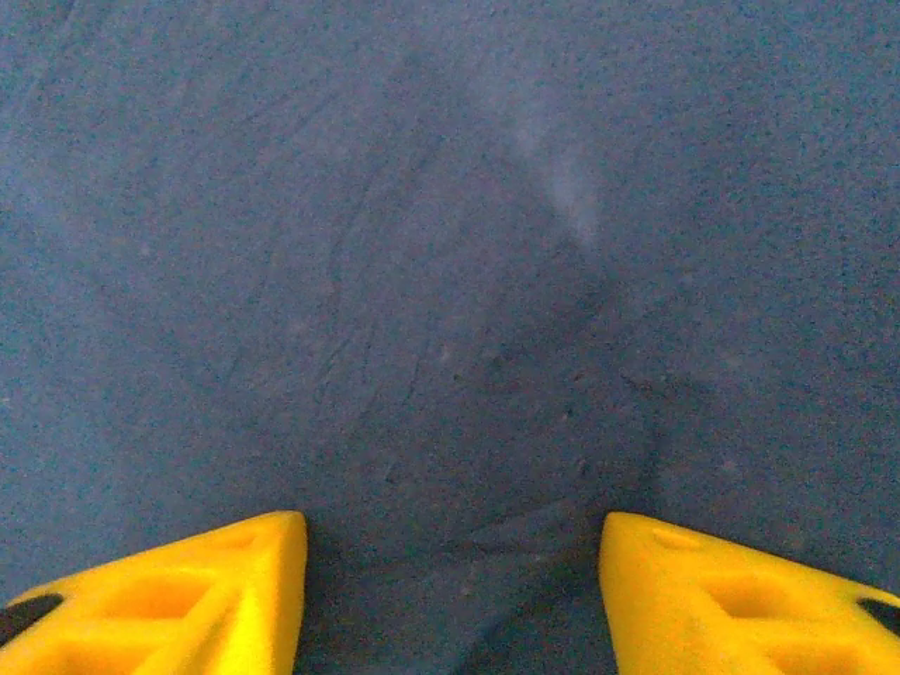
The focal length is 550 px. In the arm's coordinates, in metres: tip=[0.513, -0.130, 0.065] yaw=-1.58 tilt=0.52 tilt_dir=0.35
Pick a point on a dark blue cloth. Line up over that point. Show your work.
Dark blue cloth: at (450, 281)
Spot straight below the gripper: (457, 539)
Error right in the picture ≈ 0.002 m
Error up in the picture ≈ 0.042 m
Picture right, in the arm's axes = (cos(yaw), sin(yaw)) = (cos(-1.58), sin(-1.58)) = (-0.009, -1.000)
Picture up, in the arm's axes = (-sin(yaw), cos(yaw)) = (1.000, -0.009)
Move = error right * picture right + error up * picture up = 0.002 * (-0.009, -1.000) + 0.042 * (1.000, -0.009) = (0.042, -0.002) m
New position = tip + move = (0.513, -0.130) + (0.042, -0.002) = (0.555, -0.132) m
Length of the move = sqrt(0.042^2 + (-0.002)^2) = 0.042 m
Lined up already (within 0.02 m)? 0.042 >= 0.02, so no
